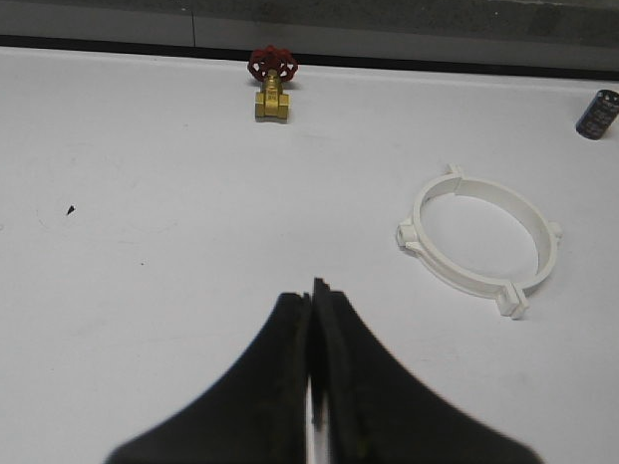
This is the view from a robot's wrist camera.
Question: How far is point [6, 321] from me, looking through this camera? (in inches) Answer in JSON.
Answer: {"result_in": 13.6}

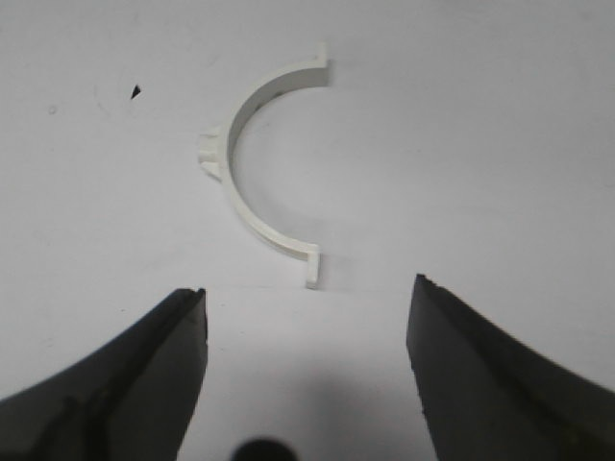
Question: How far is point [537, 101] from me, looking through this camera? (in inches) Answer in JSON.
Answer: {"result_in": 12.0}

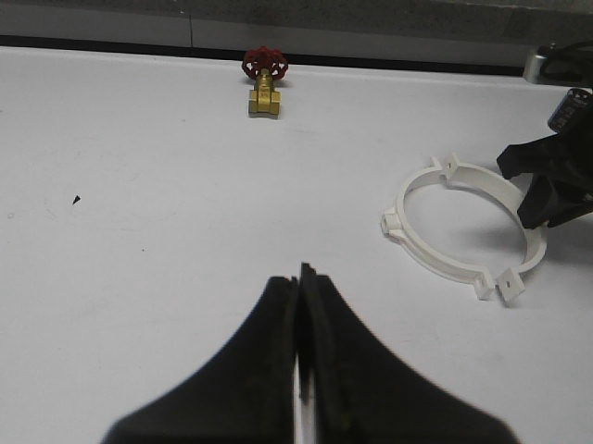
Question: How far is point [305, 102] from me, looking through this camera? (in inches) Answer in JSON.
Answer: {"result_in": 20.9}

